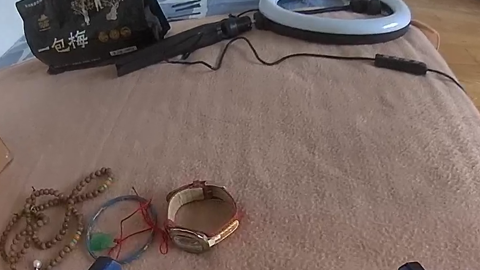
depth check: the black snack bag vs the watch, which is farther
the black snack bag
how wide the watch is?
about 60mm
distance the watch at (192, 240) and the black snack bag at (99, 16)
about 370mm
